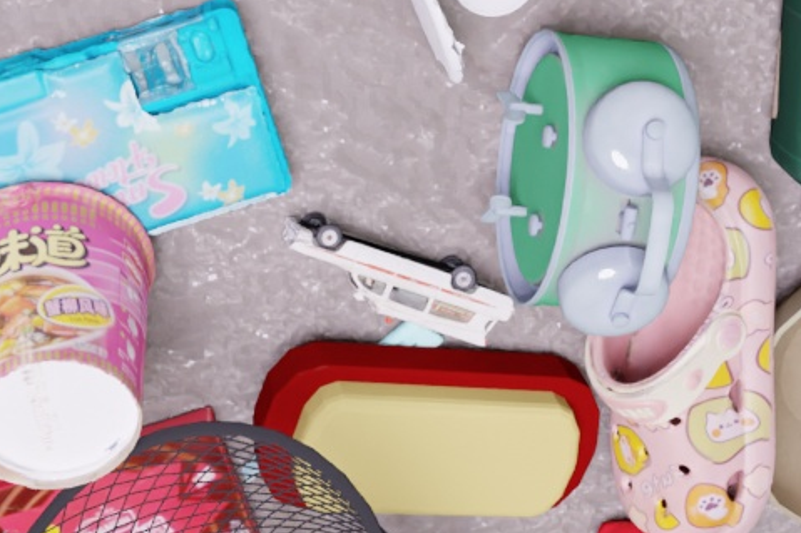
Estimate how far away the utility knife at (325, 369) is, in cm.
77.0
